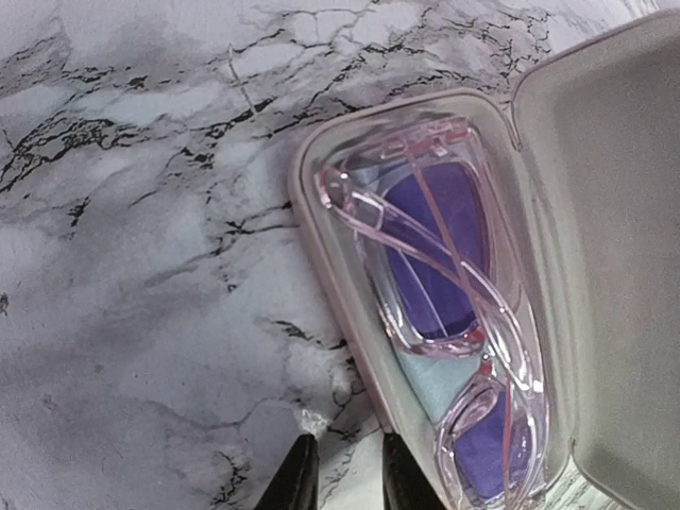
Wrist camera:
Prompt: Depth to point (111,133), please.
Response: Maybe 7.3 centimetres.

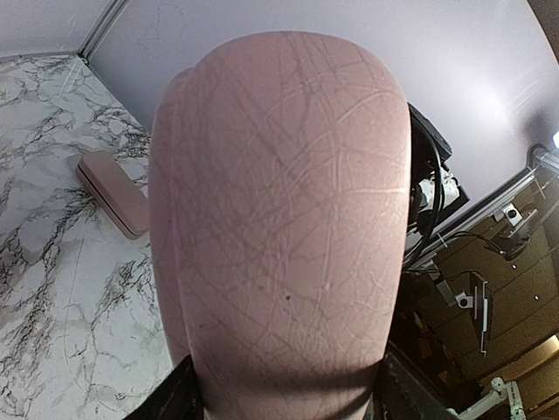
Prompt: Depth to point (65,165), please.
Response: Maybe 38.3 centimetres.

